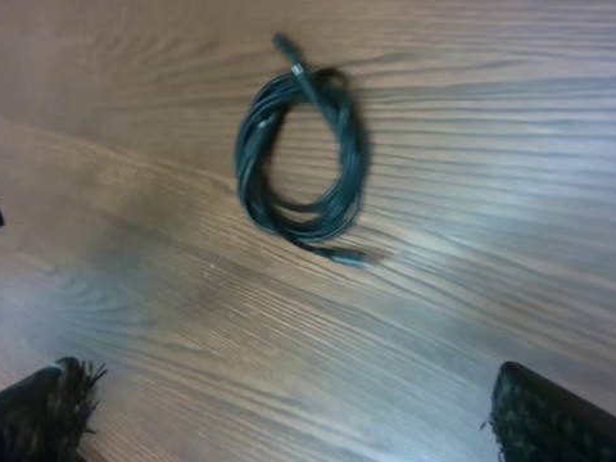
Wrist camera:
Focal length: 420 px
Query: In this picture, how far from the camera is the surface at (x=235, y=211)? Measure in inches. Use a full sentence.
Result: The surface at (x=235, y=211) is at a depth of 14.7 in.
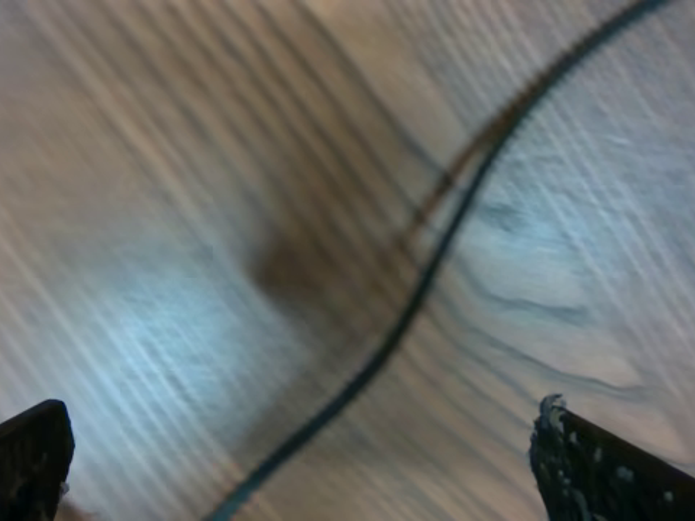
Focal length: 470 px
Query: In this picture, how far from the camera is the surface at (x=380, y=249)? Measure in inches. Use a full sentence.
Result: The surface at (x=380, y=249) is at a depth of 5.7 in.
